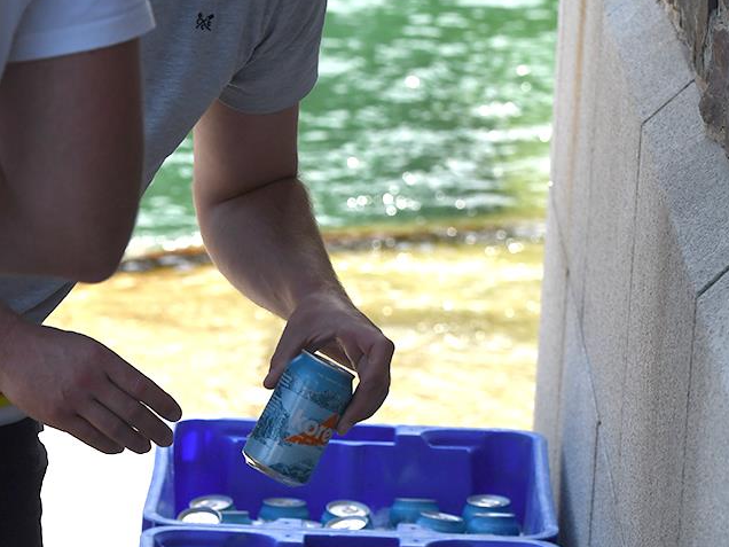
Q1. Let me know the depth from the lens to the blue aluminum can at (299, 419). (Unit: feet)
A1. 7.8 feet

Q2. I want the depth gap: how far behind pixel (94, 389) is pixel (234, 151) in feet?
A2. 1.4 feet

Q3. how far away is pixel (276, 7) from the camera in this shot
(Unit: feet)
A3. 8.1 feet

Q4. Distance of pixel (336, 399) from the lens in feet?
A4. 7.8 feet

